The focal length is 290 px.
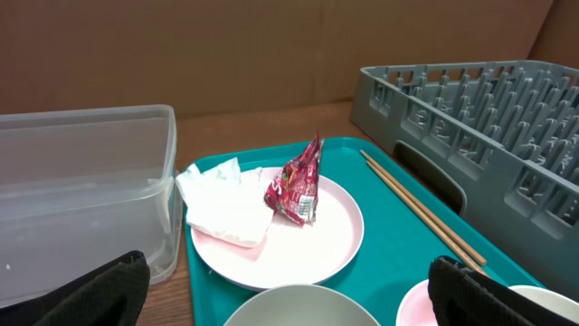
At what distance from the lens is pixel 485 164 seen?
339 mm

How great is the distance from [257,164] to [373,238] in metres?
0.201

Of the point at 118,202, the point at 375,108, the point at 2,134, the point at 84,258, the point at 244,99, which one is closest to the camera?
the point at 118,202

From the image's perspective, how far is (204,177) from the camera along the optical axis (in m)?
0.321

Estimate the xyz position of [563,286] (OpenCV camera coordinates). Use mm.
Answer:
(252, 114, 270)

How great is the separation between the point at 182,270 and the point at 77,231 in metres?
0.100

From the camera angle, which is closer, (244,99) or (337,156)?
(337,156)

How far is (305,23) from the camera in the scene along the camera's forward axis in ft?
1.875

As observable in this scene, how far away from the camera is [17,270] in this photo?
0.733 feet

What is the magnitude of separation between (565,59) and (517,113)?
0.412m

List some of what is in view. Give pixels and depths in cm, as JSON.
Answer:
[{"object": "red-and-white snack wrapper", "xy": [297, 185], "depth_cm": 35.6}, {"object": "pale plate", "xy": [339, 237], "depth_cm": 31.8}]

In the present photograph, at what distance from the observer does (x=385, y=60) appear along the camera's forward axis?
671mm

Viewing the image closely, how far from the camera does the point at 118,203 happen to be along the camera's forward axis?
0.215m

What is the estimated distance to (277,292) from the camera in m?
0.224

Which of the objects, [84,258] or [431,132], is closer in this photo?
[84,258]

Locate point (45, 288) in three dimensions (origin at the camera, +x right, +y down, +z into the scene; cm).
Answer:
(-20.2, 10.2, 23.9)

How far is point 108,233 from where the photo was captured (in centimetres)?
22.9

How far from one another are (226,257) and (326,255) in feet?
0.328
